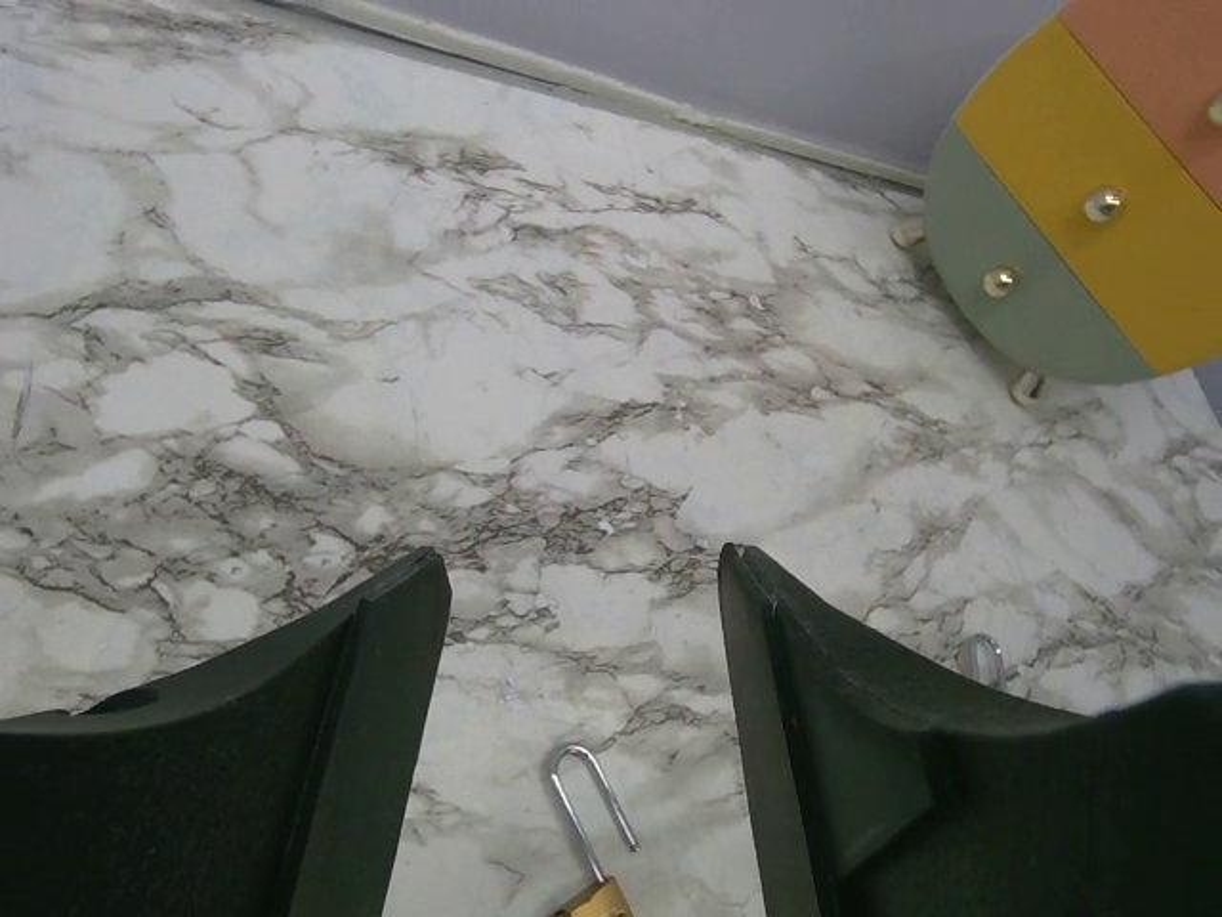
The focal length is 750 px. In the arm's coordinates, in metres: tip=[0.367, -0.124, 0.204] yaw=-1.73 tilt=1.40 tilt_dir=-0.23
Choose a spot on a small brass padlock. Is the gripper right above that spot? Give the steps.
Small brass padlock: at (604, 889)
Where the gripper would land: (413, 724)
Error right in the image ≈ 0.079 m
Error up in the image ≈ -0.059 m
Image right, in the arm's axes = (cos(yaw), sin(yaw)) = (cos(-1.73), sin(-1.73)) = (-0.159, -0.987)
Image up, in the arm's axes = (-sin(yaw), cos(yaw)) = (0.987, -0.159)
Move = error right × image right + error up × image up = 0.079 × (-0.159, -0.987) + (-0.059) × (0.987, -0.159) = (-0.071, -0.069) m
Target = tip + move = (0.367, -0.124) + (-0.071, -0.069) = (0.296, -0.193) m
Length of the move = √((-0.071)² + (-0.069)²) = 0.099 m
Lined up (within 0.02 m)? 0.099 ≥ 0.02, so no
